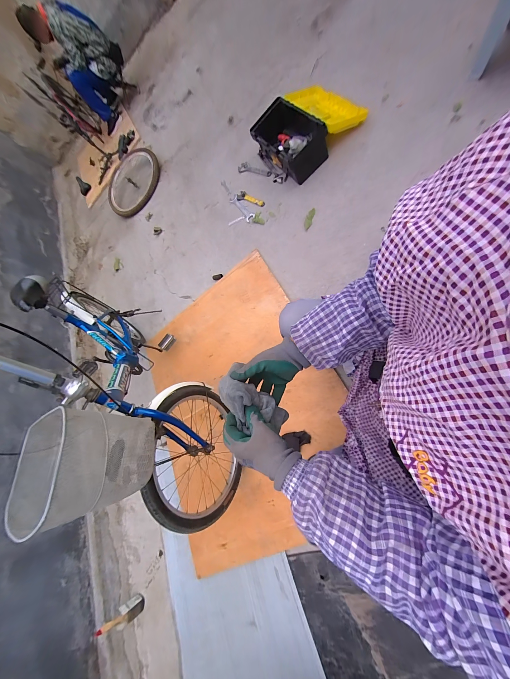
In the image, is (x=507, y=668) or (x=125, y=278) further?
(x=125, y=278)

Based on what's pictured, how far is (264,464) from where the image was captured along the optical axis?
1.172 feet

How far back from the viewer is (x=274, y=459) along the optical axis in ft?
1.15

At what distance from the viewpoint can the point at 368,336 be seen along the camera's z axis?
38.9 cm

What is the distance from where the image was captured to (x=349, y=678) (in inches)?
27.44

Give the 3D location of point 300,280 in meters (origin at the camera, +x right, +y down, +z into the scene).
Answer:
(0.221, -0.286, 1.091)

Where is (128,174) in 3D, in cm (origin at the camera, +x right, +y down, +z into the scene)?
(-114.2, -149.5, 203.5)

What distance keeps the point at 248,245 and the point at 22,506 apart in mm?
1297

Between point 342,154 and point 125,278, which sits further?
point 125,278

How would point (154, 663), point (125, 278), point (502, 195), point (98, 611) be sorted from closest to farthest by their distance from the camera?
point (502, 195)
point (154, 663)
point (98, 611)
point (125, 278)

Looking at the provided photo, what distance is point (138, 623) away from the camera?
1.08 meters

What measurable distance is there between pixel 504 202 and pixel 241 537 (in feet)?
4.03

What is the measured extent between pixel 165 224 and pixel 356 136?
1375 millimetres

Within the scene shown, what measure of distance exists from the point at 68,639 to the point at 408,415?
6.006 feet

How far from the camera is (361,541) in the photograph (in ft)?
0.87

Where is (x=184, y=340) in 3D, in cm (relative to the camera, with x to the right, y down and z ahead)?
(-41.8, 0.7, 133.7)

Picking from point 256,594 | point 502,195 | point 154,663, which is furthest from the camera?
point 154,663

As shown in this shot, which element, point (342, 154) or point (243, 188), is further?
point (243, 188)

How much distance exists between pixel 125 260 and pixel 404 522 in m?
2.27

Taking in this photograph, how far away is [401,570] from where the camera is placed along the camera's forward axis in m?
0.25

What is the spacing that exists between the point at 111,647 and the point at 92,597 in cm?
22.2

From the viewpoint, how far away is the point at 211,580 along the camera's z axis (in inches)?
36.96

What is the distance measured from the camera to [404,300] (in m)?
0.25
